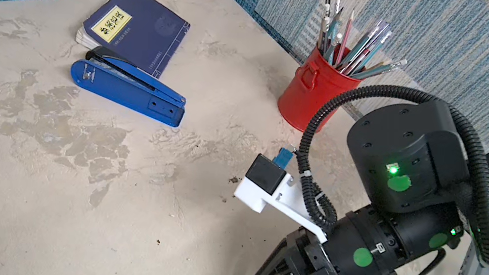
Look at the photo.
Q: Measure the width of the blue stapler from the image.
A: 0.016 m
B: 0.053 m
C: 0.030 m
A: B: 0.053 m
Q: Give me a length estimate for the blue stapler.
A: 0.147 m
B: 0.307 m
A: A: 0.147 m
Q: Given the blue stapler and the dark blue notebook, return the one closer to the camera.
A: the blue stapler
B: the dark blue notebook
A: A: the blue stapler
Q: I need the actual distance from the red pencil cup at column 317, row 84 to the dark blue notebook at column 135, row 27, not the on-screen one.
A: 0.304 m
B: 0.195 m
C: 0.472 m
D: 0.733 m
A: A: 0.304 m
